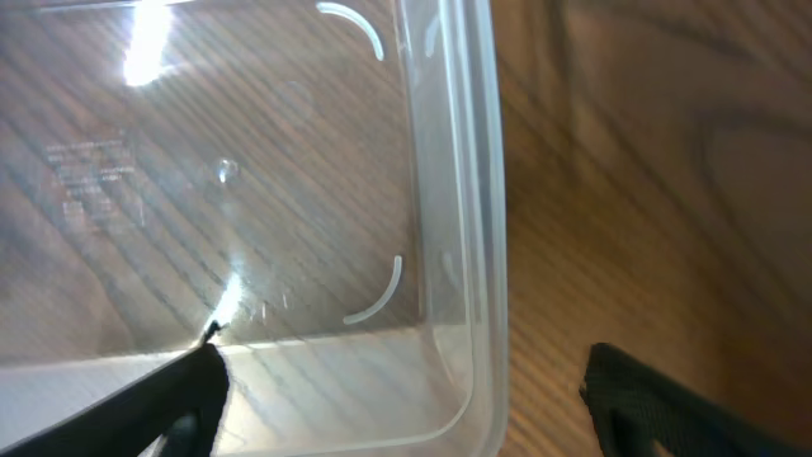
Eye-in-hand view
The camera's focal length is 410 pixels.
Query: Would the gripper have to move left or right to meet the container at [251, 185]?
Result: Left
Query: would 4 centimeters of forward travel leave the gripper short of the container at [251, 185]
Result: Yes
